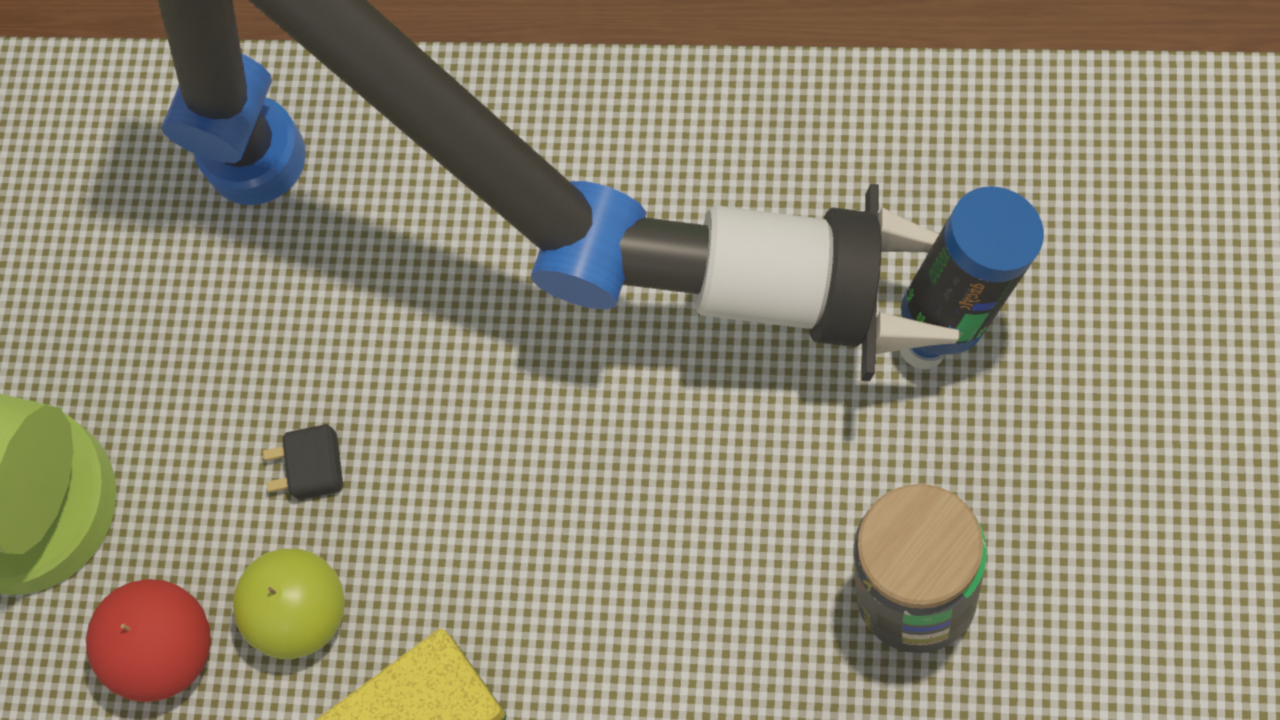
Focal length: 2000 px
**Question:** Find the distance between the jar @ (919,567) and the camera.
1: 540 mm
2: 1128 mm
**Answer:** 2

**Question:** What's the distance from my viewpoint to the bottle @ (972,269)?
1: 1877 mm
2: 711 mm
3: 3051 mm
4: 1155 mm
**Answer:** 4

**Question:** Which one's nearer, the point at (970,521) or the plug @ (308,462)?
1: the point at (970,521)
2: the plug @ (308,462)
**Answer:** 1

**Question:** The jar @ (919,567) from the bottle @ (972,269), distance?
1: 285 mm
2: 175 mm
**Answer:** 2

